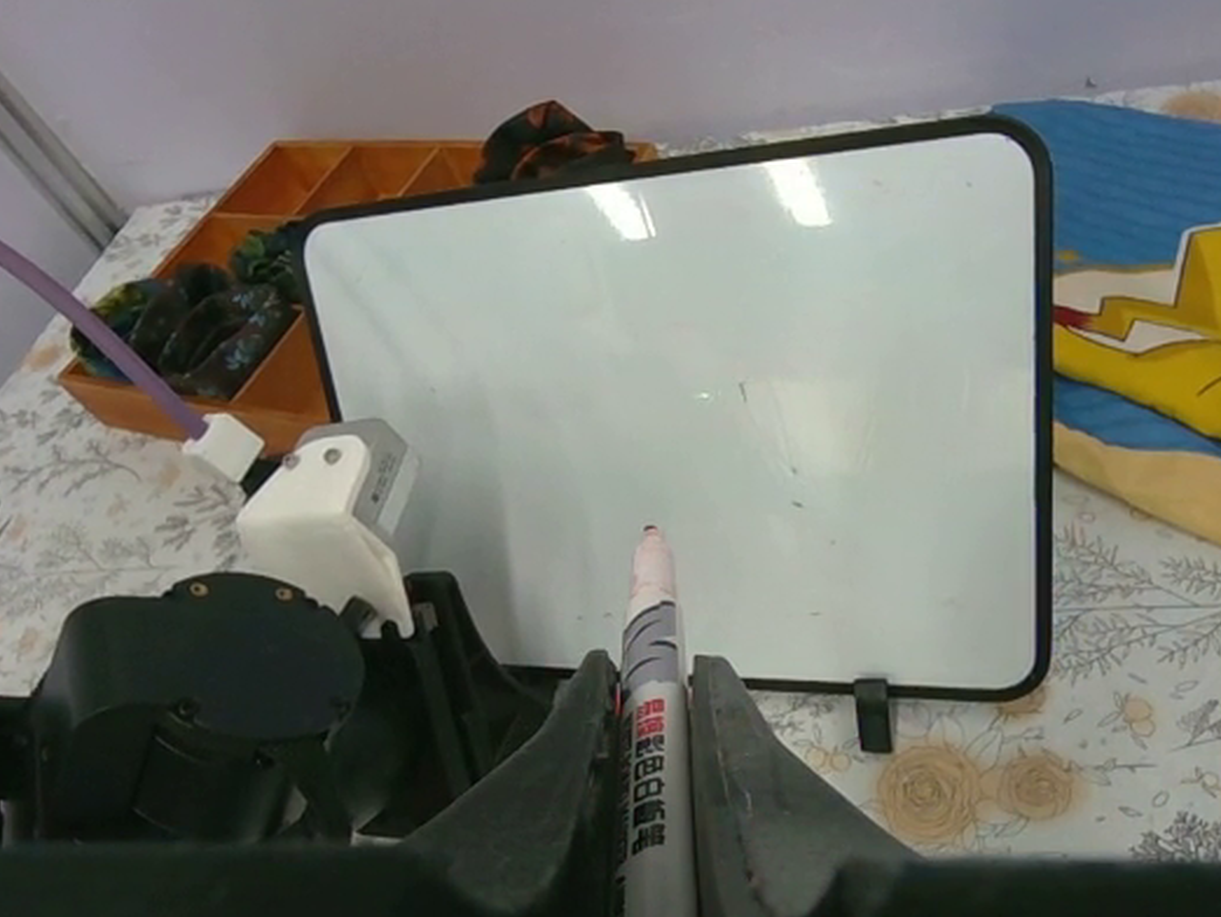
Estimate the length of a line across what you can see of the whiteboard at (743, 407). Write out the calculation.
Real span ≈ 29.1 cm
Endpoints: (335, 407), (1046, 407)
Span in pixels = 1046 - 335 = 711 px
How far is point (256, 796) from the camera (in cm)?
25.2
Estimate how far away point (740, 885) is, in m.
0.070
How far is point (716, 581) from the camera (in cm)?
41.1
